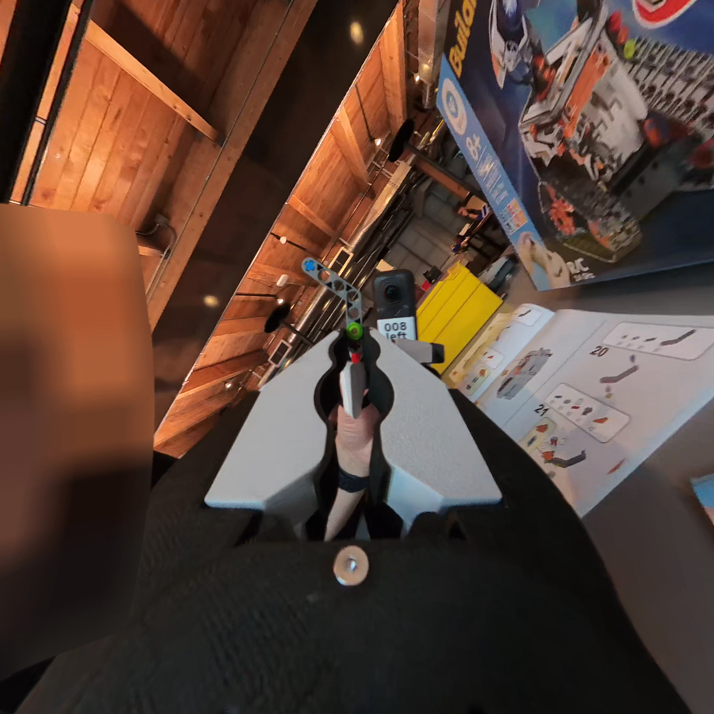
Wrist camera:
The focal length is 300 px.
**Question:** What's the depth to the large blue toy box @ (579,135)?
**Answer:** Looks like 16.6cm.

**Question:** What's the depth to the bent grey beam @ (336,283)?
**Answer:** Looks like 14.4cm.

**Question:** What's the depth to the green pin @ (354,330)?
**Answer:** Looks like 14.5cm.

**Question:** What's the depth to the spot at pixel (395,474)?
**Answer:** Looks like 6.9cm.

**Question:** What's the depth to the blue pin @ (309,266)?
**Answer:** Looks like 14.2cm.

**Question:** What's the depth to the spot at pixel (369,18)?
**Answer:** Looks like 289.1cm.

